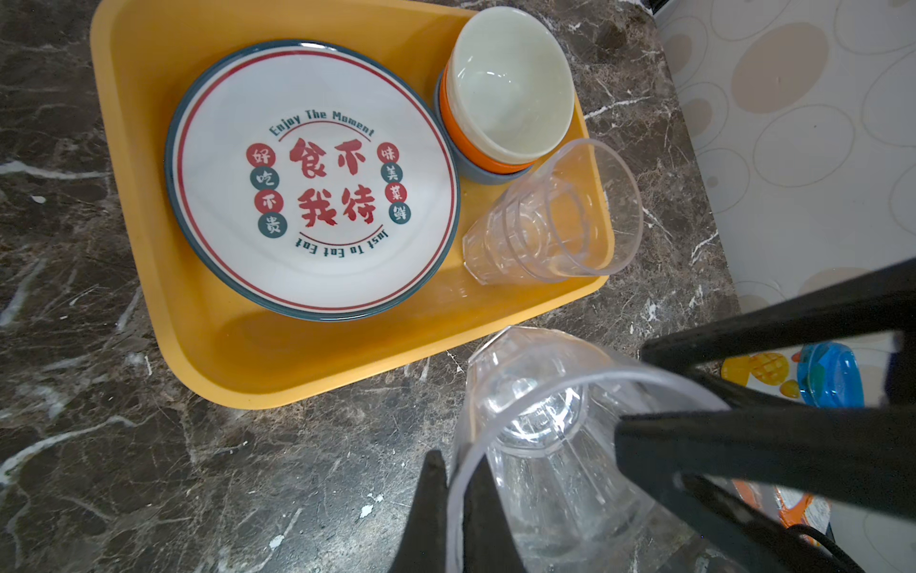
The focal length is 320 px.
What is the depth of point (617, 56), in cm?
47.2
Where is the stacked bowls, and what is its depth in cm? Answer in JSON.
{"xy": [511, 84], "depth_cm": 30.7}
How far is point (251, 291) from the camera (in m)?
0.207
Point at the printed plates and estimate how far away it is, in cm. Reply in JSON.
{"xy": [313, 189], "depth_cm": 24.6}
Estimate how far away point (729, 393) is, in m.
0.106
